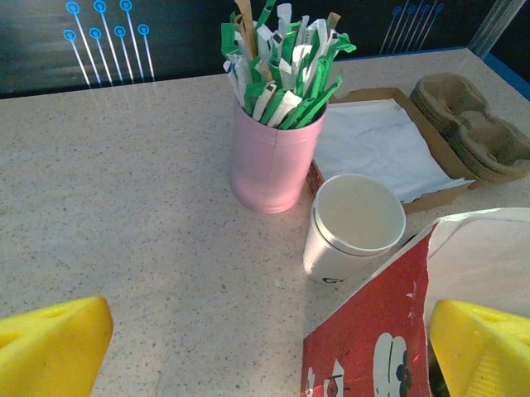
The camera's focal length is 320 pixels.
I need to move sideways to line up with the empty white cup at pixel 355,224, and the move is 99 millimeters to the right.
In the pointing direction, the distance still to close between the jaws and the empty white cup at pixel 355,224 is 253 millimeters.
